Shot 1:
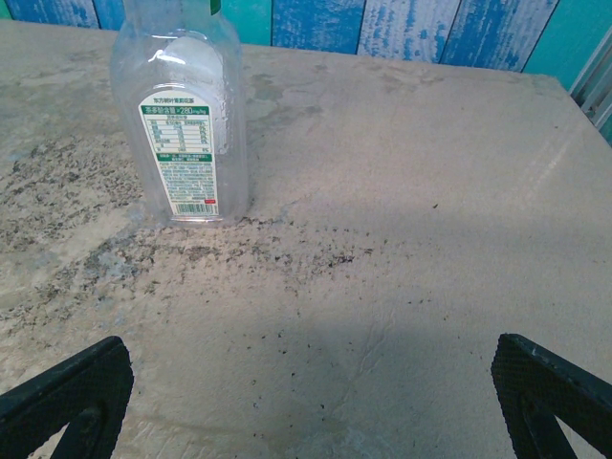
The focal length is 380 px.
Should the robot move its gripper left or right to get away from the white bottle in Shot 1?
Right
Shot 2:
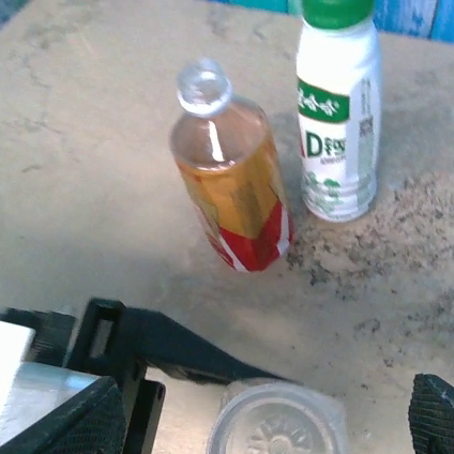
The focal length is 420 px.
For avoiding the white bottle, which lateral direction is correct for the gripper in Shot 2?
Left
